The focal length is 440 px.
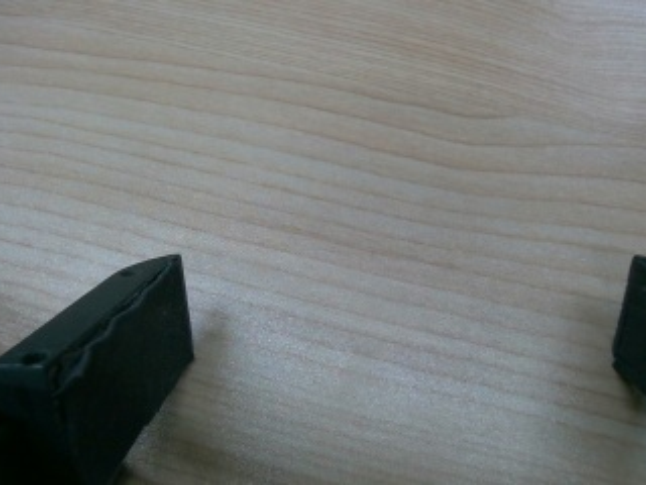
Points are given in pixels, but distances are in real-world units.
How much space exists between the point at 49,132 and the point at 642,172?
16.3cm

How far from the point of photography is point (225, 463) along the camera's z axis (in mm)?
87

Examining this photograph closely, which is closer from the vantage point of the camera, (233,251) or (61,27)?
(233,251)

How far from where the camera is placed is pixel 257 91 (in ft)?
0.431

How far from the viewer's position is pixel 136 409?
0.069m

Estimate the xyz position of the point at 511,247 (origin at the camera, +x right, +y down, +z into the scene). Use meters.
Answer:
(0.045, 0.001, 0.102)

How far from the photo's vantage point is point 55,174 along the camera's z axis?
0.405 feet

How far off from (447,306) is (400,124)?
0.054 metres

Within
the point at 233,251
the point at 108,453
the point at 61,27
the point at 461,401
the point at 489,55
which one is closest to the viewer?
the point at 108,453

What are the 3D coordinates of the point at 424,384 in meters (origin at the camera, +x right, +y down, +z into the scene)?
(0.021, 0.030, 0.090)

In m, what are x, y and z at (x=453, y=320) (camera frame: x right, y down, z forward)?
(0.029, 0.017, 0.095)

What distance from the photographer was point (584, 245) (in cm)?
10.0

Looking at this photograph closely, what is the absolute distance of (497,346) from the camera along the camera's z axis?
92 mm

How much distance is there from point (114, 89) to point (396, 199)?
0.092 metres

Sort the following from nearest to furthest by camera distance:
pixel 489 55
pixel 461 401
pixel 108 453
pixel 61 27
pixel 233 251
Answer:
pixel 108 453 → pixel 461 401 → pixel 233 251 → pixel 489 55 → pixel 61 27

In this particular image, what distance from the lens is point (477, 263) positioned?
101 millimetres

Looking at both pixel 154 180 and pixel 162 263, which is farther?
pixel 154 180

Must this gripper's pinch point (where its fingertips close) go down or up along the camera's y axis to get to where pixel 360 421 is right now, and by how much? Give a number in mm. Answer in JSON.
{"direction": "down", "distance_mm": 30}

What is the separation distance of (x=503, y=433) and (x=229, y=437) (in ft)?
0.179

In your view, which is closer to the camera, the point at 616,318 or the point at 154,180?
the point at 616,318

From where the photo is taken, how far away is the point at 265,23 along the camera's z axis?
145 mm

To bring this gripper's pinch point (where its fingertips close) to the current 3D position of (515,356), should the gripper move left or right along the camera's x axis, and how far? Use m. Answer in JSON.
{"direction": "right", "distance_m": 0.022}

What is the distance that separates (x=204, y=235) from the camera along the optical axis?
0.111 metres

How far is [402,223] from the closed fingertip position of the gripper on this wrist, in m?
0.012

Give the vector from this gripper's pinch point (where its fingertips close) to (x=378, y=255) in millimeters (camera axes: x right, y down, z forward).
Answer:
(-6, -3, -7)

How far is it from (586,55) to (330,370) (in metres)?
0.122
